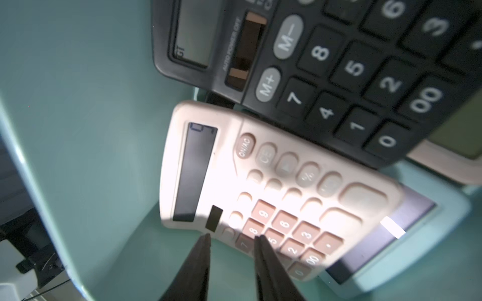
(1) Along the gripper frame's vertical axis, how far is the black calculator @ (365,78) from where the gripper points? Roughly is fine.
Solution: The up/down move of the end effector in its own frame that lines it up with the black calculator @ (365,78) is 8 centimetres up.
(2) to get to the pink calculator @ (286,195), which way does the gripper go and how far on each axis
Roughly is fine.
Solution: Go 3 centimetres right, 1 centimetre up and 3 centimetres forward.
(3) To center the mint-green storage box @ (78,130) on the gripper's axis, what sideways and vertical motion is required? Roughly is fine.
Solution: To center the mint-green storage box @ (78,130) on the tool axis, the gripper moves 7 centimetres left and 6 centimetres up.
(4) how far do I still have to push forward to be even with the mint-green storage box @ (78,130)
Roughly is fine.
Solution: 1 centimetre along the approach axis.
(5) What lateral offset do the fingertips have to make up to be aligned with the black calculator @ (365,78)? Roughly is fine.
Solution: Maybe 6 centimetres right.
